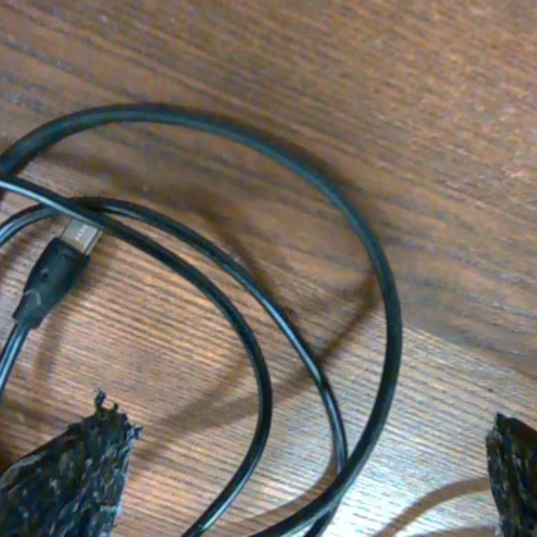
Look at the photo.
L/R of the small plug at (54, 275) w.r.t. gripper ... left
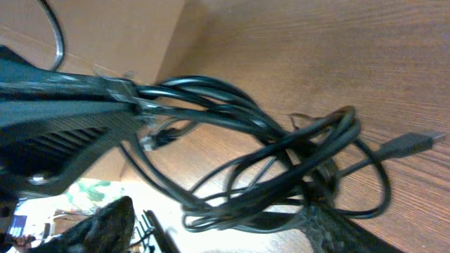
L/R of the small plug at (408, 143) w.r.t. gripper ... right
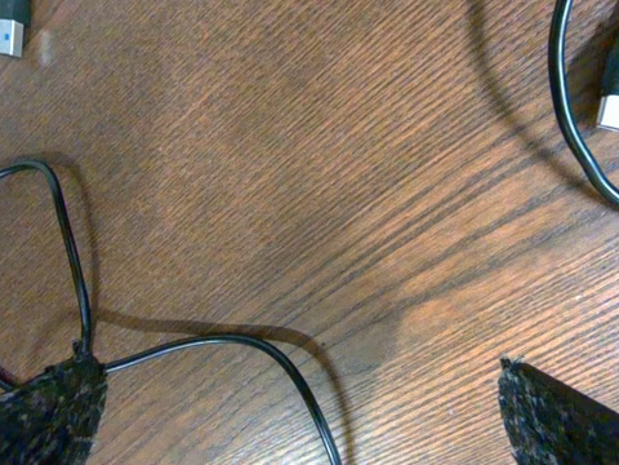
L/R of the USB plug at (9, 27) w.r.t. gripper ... left
